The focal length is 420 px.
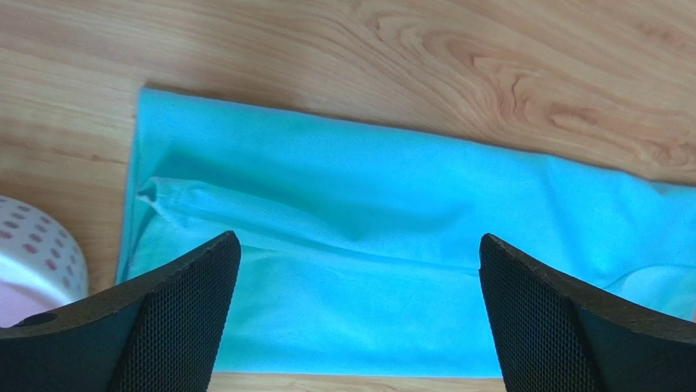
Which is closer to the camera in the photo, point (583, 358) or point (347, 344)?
point (583, 358)

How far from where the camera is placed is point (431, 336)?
0.366m

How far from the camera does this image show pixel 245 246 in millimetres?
284

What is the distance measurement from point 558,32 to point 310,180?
20.1cm

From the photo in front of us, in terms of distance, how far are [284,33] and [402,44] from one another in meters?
0.074

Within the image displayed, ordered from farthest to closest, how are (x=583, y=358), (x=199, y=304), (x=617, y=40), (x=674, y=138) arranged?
(x=674, y=138)
(x=617, y=40)
(x=199, y=304)
(x=583, y=358)

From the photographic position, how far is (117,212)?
25.5 cm

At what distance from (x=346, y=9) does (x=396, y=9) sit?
32 mm

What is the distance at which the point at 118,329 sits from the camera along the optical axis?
0.076 metres

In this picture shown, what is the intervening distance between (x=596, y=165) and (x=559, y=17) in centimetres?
13.2

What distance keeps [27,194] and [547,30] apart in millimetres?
341

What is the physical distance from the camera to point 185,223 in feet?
0.815

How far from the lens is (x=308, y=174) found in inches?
10.63

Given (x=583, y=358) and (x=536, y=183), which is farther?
(x=536, y=183)

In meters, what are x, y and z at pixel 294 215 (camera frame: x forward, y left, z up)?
(0.263, 0.034, -0.012)

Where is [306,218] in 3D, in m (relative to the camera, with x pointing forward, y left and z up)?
(0.266, 0.026, -0.014)

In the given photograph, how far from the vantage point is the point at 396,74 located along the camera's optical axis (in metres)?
0.266

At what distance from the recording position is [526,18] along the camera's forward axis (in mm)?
274

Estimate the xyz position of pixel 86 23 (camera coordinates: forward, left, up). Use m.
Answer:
(0.213, 0.133, 0.088)

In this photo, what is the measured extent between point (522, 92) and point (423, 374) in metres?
0.256

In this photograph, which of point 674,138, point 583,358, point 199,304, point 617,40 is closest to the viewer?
point 583,358

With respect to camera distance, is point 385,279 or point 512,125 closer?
point 512,125

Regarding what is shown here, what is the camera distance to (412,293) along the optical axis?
34.0 centimetres
